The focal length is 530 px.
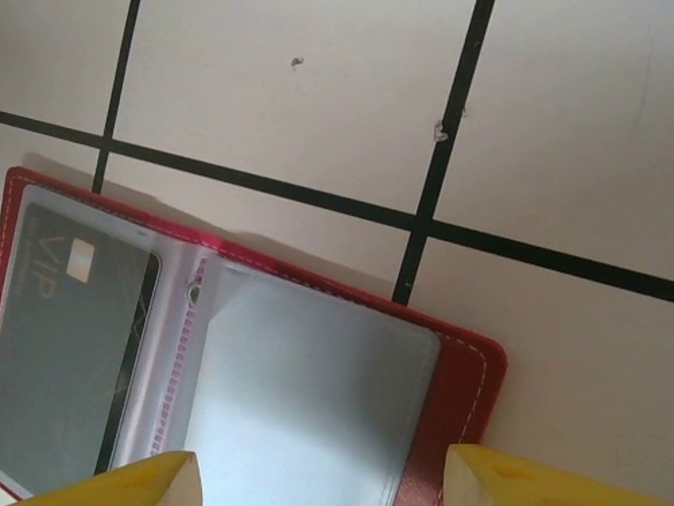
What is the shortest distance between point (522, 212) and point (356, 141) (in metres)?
0.041

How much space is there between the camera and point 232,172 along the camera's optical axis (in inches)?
5.54

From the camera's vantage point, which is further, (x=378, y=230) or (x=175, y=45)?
(x=175, y=45)

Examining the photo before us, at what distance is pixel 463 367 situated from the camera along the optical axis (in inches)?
4.46

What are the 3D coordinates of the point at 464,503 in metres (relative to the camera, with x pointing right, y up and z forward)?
(0.020, -0.039, 0.082)

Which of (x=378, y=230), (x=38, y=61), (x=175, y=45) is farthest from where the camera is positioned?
(x=38, y=61)

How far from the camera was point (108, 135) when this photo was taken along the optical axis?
15.8 centimetres

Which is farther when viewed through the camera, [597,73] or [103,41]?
[103,41]

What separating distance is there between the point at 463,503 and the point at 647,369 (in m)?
0.049

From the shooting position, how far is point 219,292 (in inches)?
5.38

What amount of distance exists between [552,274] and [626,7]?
0.053m

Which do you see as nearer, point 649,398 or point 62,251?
point 649,398

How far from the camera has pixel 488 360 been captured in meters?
0.112

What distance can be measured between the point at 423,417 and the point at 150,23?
13.0cm

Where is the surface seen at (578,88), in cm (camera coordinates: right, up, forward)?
(4.8, 3.3, 11.0)

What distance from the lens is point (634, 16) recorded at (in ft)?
0.352

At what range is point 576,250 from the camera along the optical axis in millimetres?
109

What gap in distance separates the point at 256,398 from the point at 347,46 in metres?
0.089

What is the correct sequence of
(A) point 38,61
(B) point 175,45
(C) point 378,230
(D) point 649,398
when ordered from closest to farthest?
(D) point 649,398 → (C) point 378,230 → (B) point 175,45 → (A) point 38,61

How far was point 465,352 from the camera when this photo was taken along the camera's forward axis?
0.113m

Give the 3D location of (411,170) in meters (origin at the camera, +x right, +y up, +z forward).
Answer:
(0.017, 0.018, 0.123)

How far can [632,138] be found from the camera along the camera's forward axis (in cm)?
10.6
